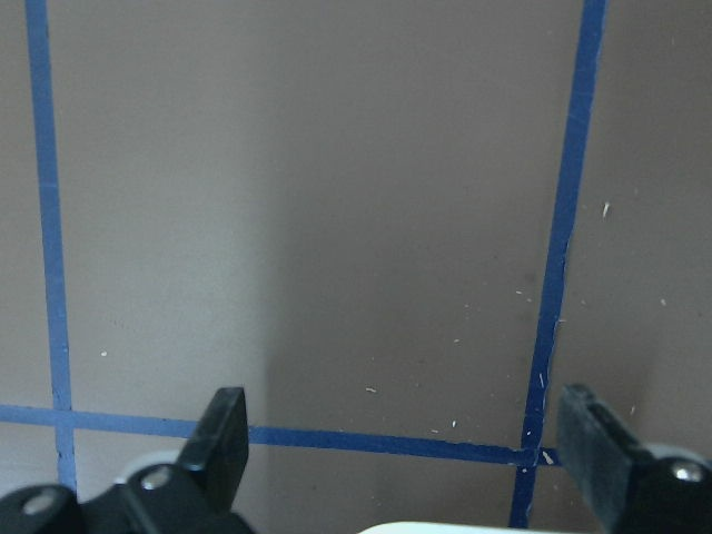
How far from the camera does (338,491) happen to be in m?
0.271

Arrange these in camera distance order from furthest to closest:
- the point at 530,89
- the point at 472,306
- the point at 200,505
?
the point at 472,306, the point at 530,89, the point at 200,505

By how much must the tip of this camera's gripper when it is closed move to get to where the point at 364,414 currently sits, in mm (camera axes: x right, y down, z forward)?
(-12, 36, 102)

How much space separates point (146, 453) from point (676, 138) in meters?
0.299

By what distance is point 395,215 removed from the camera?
24.1 cm

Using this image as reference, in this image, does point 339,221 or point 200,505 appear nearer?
point 200,505

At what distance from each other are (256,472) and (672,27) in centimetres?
28.5

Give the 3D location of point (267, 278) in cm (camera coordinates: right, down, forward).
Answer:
(-4.7, 0.6, 25.0)

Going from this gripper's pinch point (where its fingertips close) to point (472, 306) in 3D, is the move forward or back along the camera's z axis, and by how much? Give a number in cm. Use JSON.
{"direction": "forward", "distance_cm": 8.8}

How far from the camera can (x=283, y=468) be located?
0.886 ft

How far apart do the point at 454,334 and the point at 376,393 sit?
49 mm

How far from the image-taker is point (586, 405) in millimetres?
126

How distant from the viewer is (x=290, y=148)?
0.778 ft

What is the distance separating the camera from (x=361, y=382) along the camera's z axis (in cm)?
25.8

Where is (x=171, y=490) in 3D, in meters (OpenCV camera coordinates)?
(-0.035, 0.041, 0.094)

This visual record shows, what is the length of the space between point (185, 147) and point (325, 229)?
0.075 m

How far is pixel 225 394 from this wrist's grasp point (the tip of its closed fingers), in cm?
5.3

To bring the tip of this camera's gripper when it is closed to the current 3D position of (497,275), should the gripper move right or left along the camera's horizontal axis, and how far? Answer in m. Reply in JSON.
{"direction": "right", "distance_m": 0.051}

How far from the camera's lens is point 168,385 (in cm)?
26.4

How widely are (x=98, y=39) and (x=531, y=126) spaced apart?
0.646 ft

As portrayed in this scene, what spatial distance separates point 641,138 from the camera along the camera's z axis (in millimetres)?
228

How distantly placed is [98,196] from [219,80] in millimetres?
80

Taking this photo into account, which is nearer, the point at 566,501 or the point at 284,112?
the point at 284,112

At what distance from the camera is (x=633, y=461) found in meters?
0.105

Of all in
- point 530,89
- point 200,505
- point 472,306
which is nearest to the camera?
point 200,505

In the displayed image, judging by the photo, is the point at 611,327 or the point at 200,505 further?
the point at 611,327

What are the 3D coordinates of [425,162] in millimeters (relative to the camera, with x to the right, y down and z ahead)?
(27, -46, 235)
